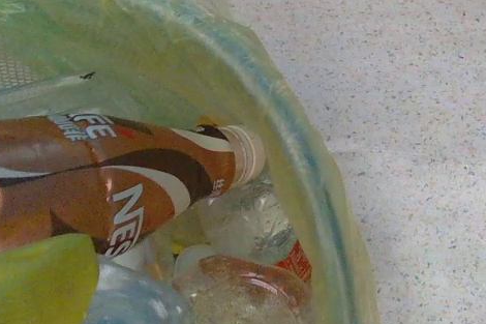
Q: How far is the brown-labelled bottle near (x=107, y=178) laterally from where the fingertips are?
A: left: 63mm
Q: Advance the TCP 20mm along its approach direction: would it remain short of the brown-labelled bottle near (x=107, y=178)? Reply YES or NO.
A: YES
